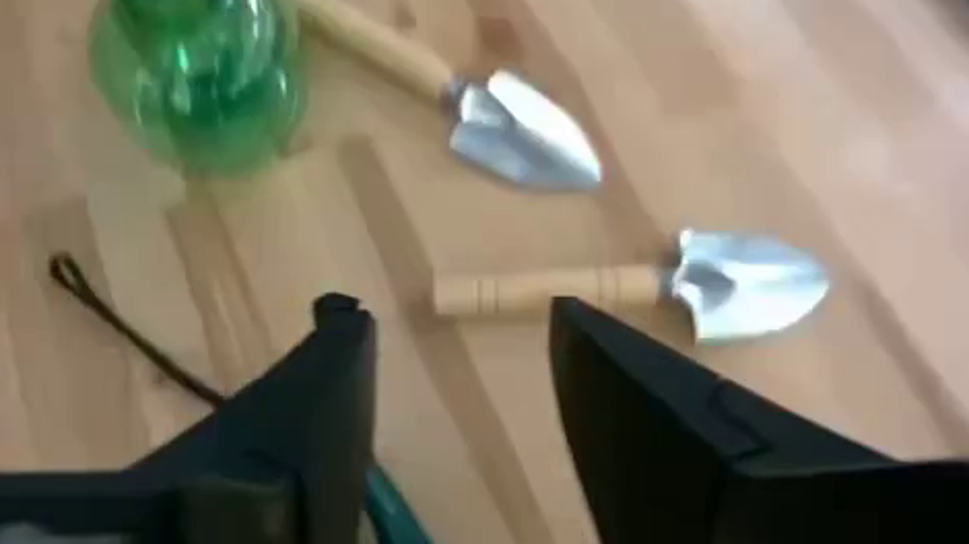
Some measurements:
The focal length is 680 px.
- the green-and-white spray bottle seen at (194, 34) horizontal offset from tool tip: left by 91 millimeters
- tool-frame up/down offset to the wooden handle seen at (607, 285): down by 73 millimeters
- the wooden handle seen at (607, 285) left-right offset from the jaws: right by 72 millimeters
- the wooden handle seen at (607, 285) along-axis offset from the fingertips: 164 millimeters
